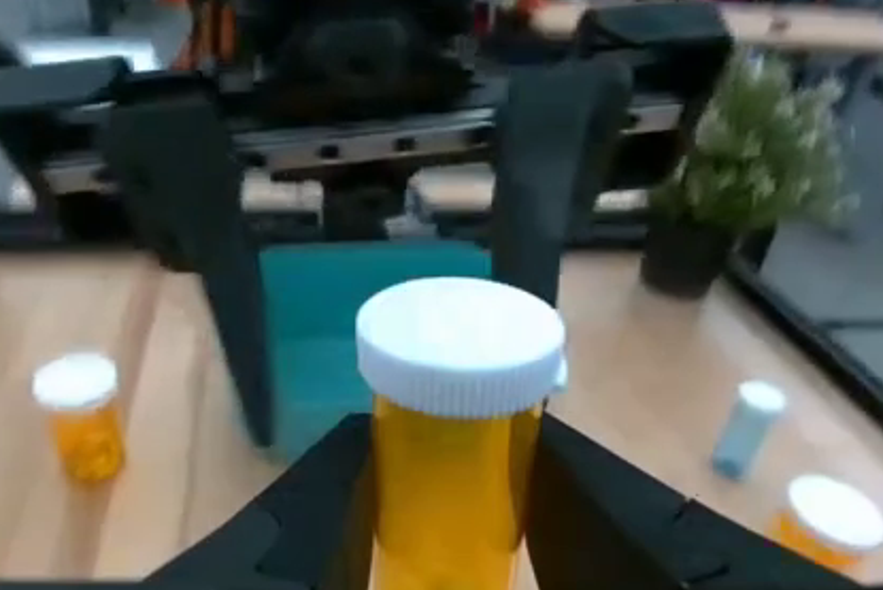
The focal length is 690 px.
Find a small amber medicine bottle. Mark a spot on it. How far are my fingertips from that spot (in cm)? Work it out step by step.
Where the fingertips would meet: at (442, 438), depth ≈ 10.9 cm
Small amber medicine bottle: at (77, 380), depth ≈ 39.0 cm
Ahead = object depth − fingertip depth = 39.0 − 10.9 = 28.1 cm
Right of the fingertips ≈ -17.9 cm
Down from the fingertips ≈ 1.5 cm
Total distance = √(ahead² + right² + down²) = √(28.1² + (-17.9)² + 1.5²) = 33.4 cm
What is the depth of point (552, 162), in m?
0.162
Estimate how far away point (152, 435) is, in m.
0.449
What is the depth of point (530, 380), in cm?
8.3
